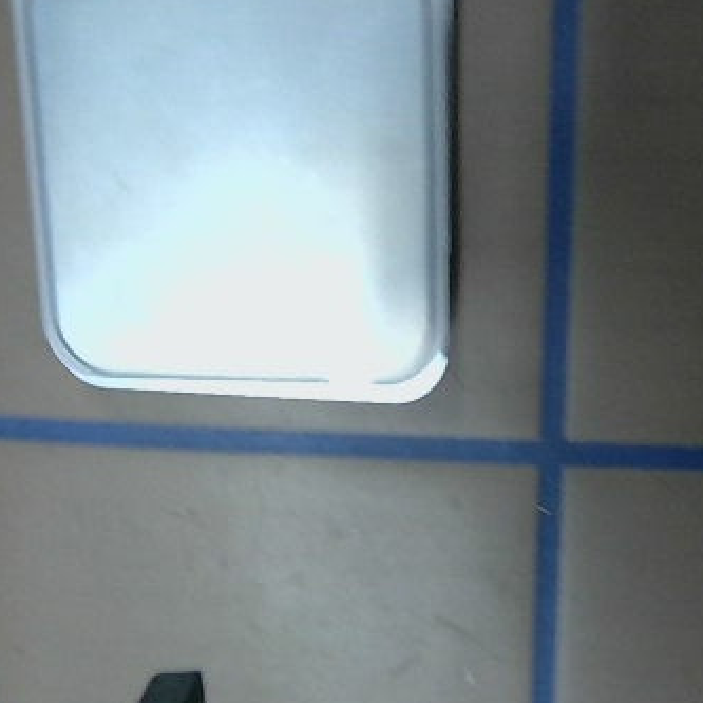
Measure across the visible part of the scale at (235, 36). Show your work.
Physical span ≈ 15.3 cm
Edge pixels: (28, 138), (450, 138)
Apparent span = 450 - 28 = 422 px
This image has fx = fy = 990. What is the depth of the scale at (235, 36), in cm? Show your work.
Distance = focal length * physical span / apparent span = 990 * 15.3 / 422 = 35.9 cm
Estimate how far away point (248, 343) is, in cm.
37.7
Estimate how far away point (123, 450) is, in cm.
40.4
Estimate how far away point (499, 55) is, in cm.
36.2
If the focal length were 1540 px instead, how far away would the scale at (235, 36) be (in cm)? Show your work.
Distance = focal length * physical span / apparent span = 1540 * 15.3 / 422 = 55.8 cm
